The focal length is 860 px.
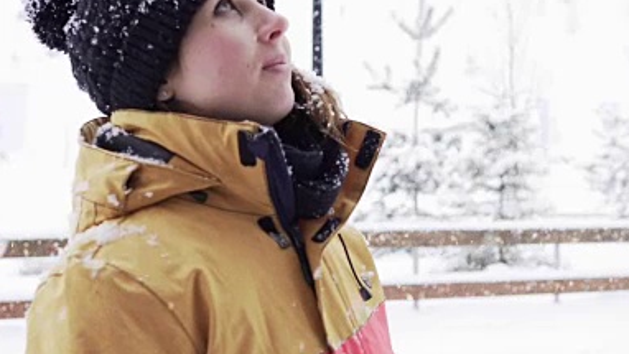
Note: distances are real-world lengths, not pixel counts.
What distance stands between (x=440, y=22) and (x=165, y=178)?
18.5 metres

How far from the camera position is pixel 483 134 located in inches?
630

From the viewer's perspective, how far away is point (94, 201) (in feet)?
4.58

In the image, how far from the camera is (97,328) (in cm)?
124

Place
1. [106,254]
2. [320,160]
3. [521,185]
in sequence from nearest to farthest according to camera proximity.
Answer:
[106,254] → [320,160] → [521,185]

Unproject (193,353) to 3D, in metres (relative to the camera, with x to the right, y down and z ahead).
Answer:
(-0.18, 0.27, 1.32)

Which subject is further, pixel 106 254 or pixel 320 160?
pixel 320 160

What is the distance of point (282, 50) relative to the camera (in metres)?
1.55

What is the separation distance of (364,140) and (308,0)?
246 feet

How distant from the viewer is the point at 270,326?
4.59ft

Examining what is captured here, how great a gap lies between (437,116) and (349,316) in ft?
55.8

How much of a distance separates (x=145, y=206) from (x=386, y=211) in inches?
577

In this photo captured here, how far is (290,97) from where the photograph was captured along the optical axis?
1.54 meters

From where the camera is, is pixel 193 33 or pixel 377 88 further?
pixel 377 88

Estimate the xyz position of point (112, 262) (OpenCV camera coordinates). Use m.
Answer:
(-0.30, 0.13, 1.29)

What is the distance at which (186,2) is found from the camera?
1.50m

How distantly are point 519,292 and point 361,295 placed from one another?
8396mm

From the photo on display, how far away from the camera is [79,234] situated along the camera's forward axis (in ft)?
4.50

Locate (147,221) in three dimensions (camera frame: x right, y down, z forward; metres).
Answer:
(-0.26, 0.07, 1.37)

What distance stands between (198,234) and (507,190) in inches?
584

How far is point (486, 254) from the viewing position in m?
14.2

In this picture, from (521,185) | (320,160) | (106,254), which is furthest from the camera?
(521,185)

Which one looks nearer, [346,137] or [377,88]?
[346,137]
